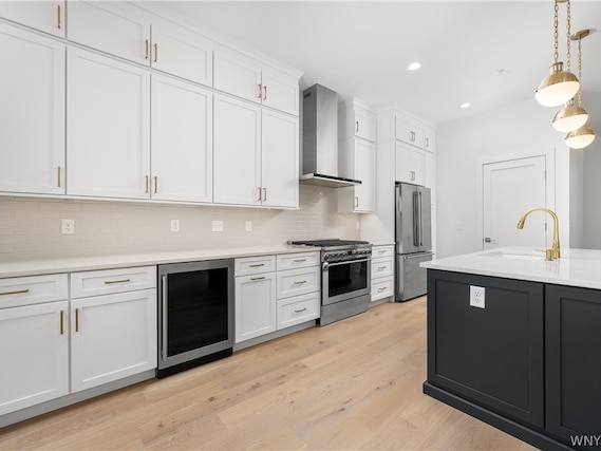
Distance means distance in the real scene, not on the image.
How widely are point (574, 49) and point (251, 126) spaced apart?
336 cm

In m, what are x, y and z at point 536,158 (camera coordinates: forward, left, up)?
(4.15, -3.34, 0.94)

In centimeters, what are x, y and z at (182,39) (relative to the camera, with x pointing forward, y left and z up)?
(243, 101, 159)

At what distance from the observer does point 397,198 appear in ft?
13.9

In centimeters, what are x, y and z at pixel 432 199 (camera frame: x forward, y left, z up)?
(503, -228, 46)

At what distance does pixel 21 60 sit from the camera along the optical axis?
1764 mm

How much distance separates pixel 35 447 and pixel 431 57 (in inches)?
170

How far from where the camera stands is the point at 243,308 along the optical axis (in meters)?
2.57

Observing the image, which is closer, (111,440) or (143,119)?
(111,440)

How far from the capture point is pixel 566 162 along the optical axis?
3.87 m

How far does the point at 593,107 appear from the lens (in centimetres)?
440

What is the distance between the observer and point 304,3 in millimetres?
2275

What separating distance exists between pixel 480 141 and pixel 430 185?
98 centimetres

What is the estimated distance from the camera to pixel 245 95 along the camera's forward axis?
9.40 feet

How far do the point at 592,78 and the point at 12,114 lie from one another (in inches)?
225

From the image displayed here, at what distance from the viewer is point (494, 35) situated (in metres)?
2.68

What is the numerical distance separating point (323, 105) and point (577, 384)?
338 cm

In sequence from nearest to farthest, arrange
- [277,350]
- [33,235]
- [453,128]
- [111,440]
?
1. [111,440]
2. [33,235]
3. [277,350]
4. [453,128]

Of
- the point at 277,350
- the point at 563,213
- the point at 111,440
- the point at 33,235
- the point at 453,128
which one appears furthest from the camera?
the point at 453,128

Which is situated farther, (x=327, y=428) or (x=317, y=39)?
(x=317, y=39)

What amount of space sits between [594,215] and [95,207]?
8.12 meters

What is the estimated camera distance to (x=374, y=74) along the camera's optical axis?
3.40 m

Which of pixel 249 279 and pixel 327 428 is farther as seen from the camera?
pixel 249 279
